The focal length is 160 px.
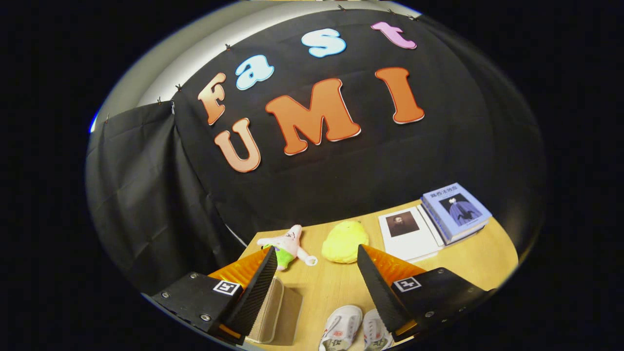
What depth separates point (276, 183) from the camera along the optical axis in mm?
890

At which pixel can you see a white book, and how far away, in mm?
(407, 233), 474 mm

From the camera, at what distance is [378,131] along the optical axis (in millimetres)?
642

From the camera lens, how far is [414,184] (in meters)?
0.70

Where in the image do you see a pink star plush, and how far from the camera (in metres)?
[288, 246], 0.595 metres

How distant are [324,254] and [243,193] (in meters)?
0.74

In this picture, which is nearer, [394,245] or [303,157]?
[394,245]

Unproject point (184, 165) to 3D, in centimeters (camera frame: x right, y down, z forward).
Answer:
(-93.0, -13.6, 83.3)

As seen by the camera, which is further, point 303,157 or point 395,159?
point 303,157

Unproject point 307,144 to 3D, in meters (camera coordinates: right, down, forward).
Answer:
(-0.041, -0.208, 0.746)

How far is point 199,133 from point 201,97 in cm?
30.6

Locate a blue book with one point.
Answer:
[456, 210]

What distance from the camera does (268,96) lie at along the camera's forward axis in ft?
2.20

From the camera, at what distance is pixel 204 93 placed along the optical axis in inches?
28.58

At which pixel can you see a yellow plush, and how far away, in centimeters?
(345,241), 49.2 centimeters

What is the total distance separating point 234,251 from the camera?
0.96 metres

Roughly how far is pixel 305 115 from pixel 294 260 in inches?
28.93

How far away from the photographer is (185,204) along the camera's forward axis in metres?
0.78

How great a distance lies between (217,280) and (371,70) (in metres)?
0.84

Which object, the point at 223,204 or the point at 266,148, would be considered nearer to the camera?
the point at 266,148

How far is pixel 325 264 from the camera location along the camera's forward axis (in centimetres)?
52.3

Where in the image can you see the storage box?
[276,312]

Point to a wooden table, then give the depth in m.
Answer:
[341, 287], 0.399 m
